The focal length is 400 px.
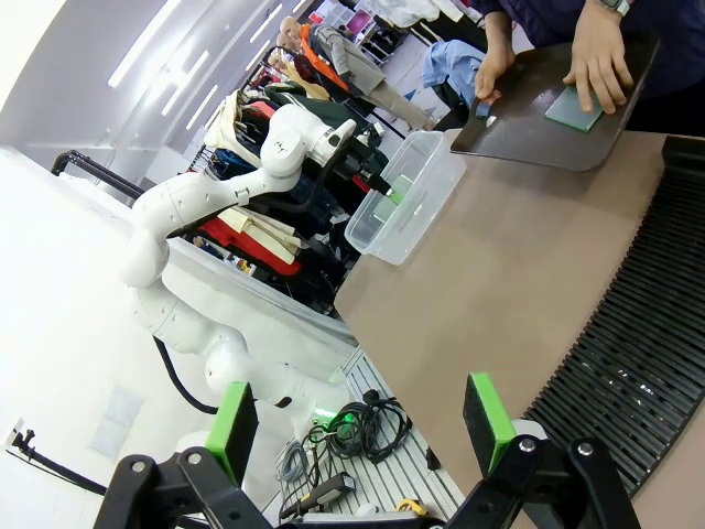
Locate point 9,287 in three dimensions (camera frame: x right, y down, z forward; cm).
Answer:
(-182.0, 7.7, 152.8)

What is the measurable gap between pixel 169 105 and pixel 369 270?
4.89m

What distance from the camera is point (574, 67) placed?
1.518ft

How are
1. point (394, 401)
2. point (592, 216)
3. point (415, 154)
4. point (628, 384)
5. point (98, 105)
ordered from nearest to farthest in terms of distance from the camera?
point (628, 384)
point (592, 216)
point (394, 401)
point (415, 154)
point (98, 105)

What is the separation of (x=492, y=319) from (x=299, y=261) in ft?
5.64

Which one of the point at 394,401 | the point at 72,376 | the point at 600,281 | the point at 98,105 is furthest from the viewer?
the point at 98,105

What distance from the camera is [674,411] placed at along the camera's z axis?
27.4 centimetres

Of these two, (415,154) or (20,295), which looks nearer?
(415,154)

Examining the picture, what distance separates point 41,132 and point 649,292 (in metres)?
3.00

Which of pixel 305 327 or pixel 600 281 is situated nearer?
pixel 600 281

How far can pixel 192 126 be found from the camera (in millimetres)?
6231

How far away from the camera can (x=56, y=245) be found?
1598mm

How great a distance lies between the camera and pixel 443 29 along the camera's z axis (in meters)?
2.10

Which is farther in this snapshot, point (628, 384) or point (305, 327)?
point (305, 327)

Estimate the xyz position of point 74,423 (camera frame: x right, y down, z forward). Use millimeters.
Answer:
(-1670, 905, 1837)

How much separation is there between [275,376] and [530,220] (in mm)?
697

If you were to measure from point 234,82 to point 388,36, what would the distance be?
2950 mm

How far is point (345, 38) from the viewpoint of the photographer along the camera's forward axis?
9.640 ft

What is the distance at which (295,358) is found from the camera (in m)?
2.12

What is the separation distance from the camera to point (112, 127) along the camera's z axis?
3189 millimetres

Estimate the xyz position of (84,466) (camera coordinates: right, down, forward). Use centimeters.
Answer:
(-172.8, 124.6, 191.0)

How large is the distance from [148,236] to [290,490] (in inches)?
31.75

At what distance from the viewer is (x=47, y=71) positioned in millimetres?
1577
